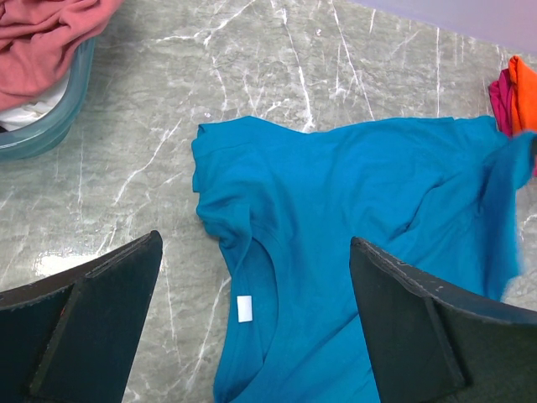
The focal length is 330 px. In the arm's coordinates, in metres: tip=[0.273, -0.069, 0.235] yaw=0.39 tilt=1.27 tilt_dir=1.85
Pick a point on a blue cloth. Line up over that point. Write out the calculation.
Blue cloth: at (424, 188)
Spot straight below the gripper: (192, 291)
Error right in the image ≈ 0.322 m
Error up in the image ≈ 0.162 m
Image right, in the arm's axes = (cos(yaw), sin(yaw)) = (cos(0.39), sin(0.39)) = (0.925, 0.380)
Image up, in the arm's axes = (-sin(yaw), cos(yaw)) = (-0.380, 0.925)
Move = error right × image right + error up × image up = 0.322 × (0.925, 0.380) + 0.162 × (-0.380, 0.925) = (0.236, 0.272) m
Target = tip + move = (0.273, -0.069) + (0.236, 0.272) = (0.509, 0.203) m
Length of the move = √(0.236² + 0.272²) = 0.360 m
Lined up before moving (within 0.02 m)? 0.360 ≥ 0.02, so no
